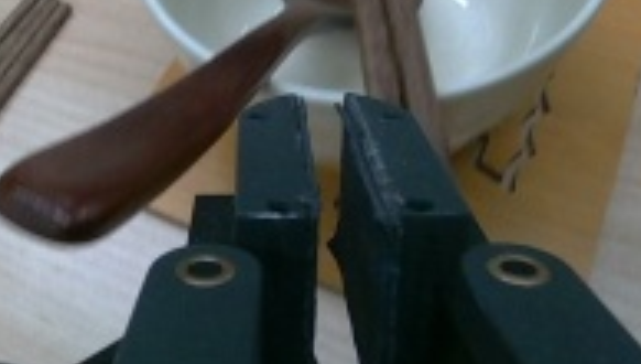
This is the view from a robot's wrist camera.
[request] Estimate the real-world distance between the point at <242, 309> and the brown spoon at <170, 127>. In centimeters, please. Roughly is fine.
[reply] 5 cm.
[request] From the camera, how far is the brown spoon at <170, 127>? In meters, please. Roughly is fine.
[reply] 0.11 m.
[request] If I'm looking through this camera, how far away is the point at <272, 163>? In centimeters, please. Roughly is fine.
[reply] 9 cm.
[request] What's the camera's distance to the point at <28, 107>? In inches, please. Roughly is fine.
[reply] 9 in.
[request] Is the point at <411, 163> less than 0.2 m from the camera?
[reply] Yes.
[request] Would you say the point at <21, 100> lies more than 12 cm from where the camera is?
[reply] Yes.
